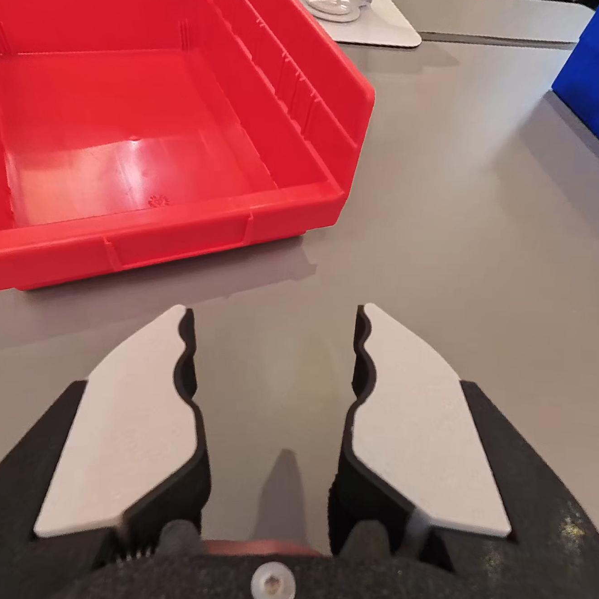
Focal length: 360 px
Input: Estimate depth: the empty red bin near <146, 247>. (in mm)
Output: 193 mm
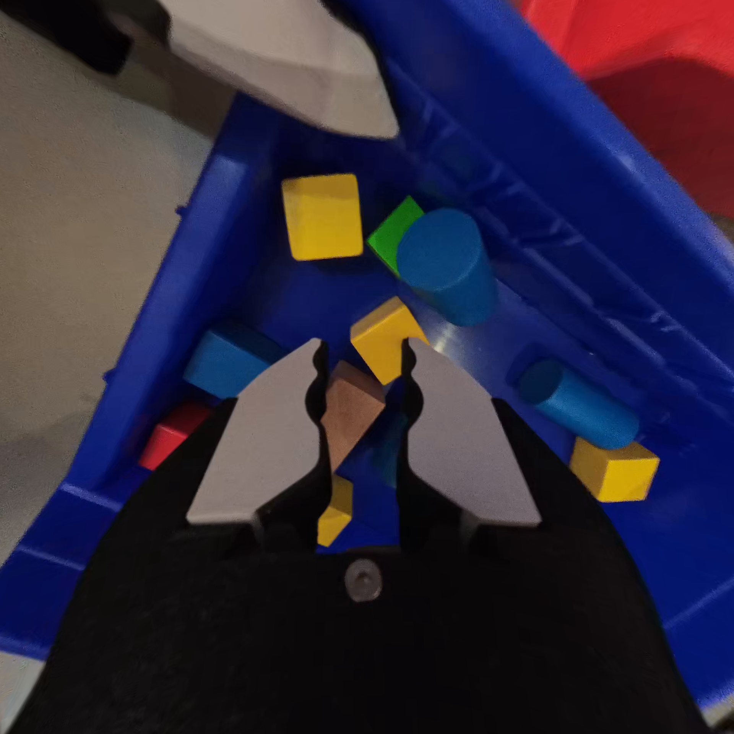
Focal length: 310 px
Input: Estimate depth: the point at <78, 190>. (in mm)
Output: 145 mm
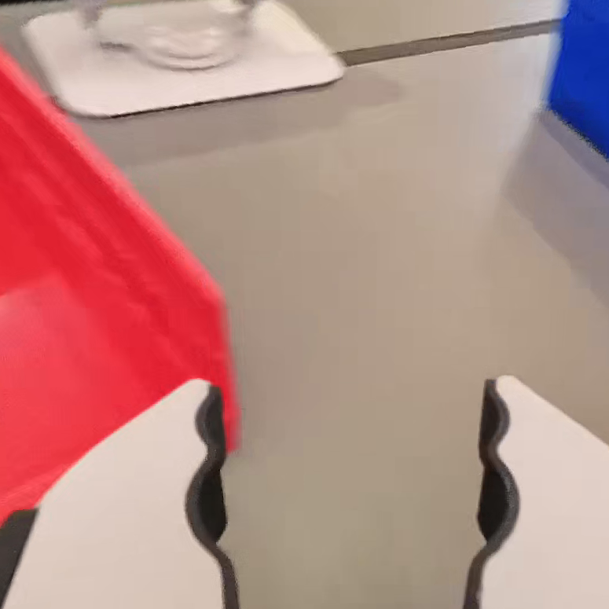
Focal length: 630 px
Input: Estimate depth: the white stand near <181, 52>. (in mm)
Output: 566 mm
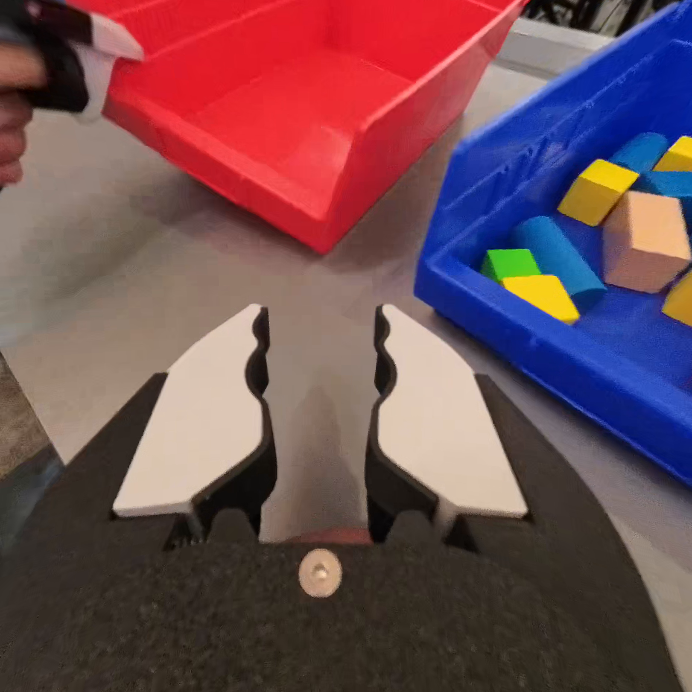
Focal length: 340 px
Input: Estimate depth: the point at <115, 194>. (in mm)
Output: 280 mm
